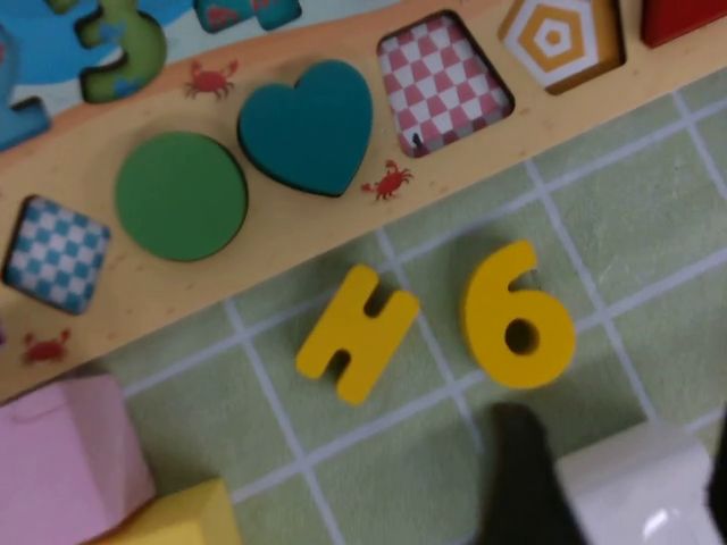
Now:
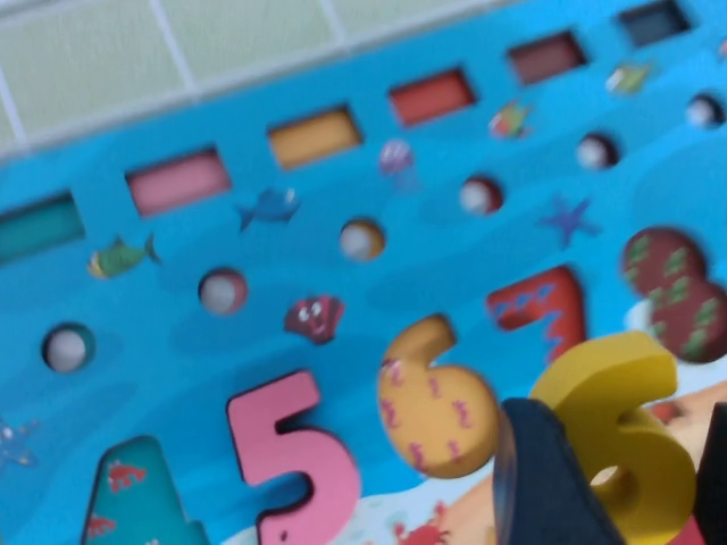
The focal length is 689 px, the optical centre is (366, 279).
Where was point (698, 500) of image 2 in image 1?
on the gripper
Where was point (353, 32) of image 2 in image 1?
out of view
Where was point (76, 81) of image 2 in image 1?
out of view
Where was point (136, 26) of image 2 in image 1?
out of view
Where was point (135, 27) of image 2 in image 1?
out of view
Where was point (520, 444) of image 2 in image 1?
on the gripper
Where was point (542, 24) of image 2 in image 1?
out of view
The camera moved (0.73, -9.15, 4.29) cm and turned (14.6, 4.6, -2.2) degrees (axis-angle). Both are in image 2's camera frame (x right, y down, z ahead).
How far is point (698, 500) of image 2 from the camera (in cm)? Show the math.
Same point in image 1: it moves with the camera, so can't triangulate
Depth ≈ 11.7 cm
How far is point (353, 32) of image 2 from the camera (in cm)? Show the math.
Same point in image 1: out of view, so can't triangulate
Depth ≈ 20.4 cm
